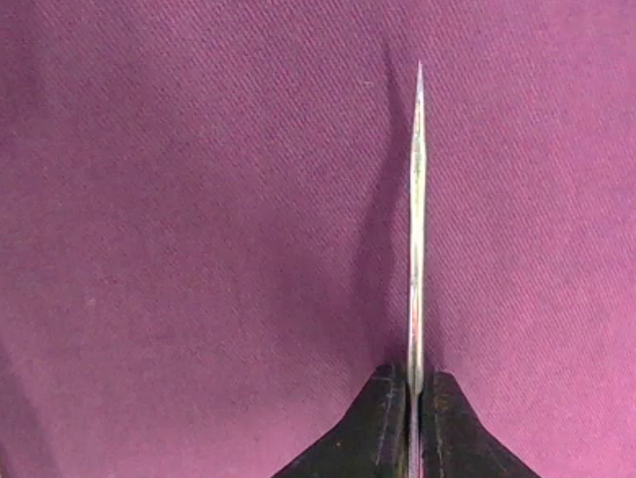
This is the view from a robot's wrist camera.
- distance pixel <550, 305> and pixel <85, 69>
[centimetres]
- It's about 9.9cm.
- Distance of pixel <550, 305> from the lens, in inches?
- About 5.8in from the camera.
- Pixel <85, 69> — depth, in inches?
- Pixel <85, 69> sits about 4.5in away.
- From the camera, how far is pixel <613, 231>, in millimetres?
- About 141mm from the camera.
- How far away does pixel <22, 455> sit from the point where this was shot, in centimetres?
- That's 14.6cm.
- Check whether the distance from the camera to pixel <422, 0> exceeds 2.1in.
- Yes
